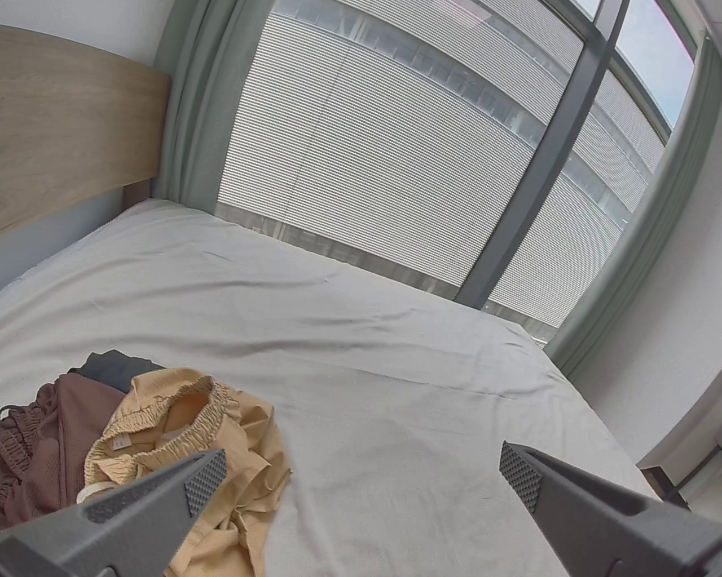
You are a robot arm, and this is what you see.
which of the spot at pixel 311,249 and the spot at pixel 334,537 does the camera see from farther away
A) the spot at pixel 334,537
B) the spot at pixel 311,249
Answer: B
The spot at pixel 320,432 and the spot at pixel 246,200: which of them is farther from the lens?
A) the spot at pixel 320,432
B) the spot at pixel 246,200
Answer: B
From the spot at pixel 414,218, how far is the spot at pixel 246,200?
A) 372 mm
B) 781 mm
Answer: B
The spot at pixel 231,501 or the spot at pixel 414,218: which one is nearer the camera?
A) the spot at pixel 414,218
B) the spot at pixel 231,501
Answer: B
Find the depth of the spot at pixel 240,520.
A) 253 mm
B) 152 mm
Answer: A
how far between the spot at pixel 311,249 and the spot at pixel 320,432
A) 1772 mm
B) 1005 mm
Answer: B
